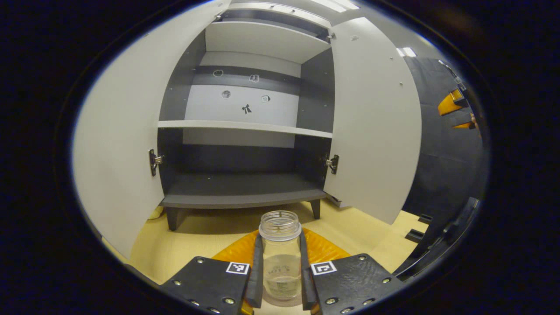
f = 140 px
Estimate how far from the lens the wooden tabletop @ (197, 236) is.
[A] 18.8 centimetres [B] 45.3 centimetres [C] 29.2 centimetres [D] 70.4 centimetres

C

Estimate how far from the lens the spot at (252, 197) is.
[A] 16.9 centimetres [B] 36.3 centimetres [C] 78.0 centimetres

B

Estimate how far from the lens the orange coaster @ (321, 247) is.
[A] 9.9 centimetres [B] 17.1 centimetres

A

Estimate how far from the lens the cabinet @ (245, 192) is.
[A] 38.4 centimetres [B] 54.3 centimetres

A

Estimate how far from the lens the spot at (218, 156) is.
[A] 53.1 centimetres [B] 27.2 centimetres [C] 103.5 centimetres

A

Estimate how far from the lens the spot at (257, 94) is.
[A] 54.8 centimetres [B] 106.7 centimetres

A

